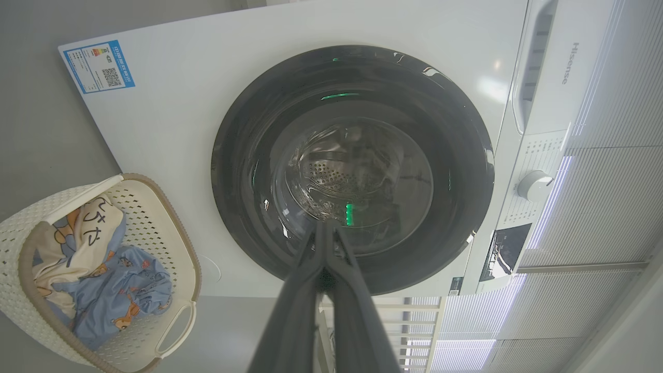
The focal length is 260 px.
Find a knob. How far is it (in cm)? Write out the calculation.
Pixel: (533, 185)
Edges: (527, 199), (543, 171)
Size in the image = √((543 - 527)² + (199 - 171)²) = 32 px
Real size ≈ 5.3 cm
Distance from the camera = focal length × real size / size in the image = 260 × 5.3 / 32 = 43.1 cm
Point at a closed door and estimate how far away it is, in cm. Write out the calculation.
Pixel: (243, 129)
Edges: (214, 144), (492, 190)
Size in the image = √((492 - 214)² + (190 - 144)²) = 282 px
Real size ≈ 45.6 cm
Distance from the camera = focal length × real size / size in the image = 260 × 45.6 / 282 = 42.0 cm
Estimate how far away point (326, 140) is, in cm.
45.9
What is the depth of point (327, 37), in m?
0.339
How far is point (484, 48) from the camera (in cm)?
33.9
